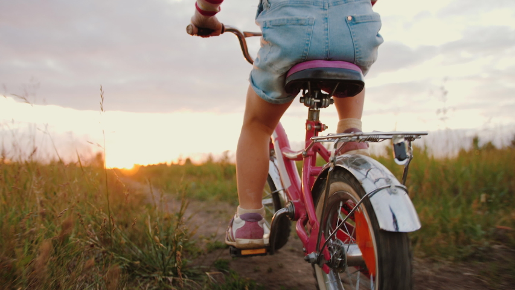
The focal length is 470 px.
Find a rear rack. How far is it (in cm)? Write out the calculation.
Location: (369, 136)
Edges: (311, 138), (427, 133)
Size in pixels = sqrt((427 - 311)^2 + (138 - 133)^2) = 116 px
Real size: about 21.2 cm
Depth = focal length * real size / size in pixels = 470 * 21.2 / 116 = 85.9 cm
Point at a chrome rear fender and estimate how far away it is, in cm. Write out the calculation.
Location: (384, 199)
Edges: (337, 156), (419, 228)
Size in pixels = sqrt((419 - 337)^2 + (228 - 156)^2) = 109 px
Real size: about 20.5 cm
Depth = focal length * real size / size in pixels = 470 * 20.5 / 109 = 88.4 cm
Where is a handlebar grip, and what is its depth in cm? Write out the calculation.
Location: (201, 30)
Edges: (186, 30), (224, 30)
Size in pixels = 224 - 186 = 38 px
Real size: about 10.0 cm
Depth = focal length * real size / size in pixels = 470 * 10.0 / 38 = 123.7 cm
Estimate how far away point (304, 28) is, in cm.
100.2
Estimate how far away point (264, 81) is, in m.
1.090
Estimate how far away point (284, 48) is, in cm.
101.2
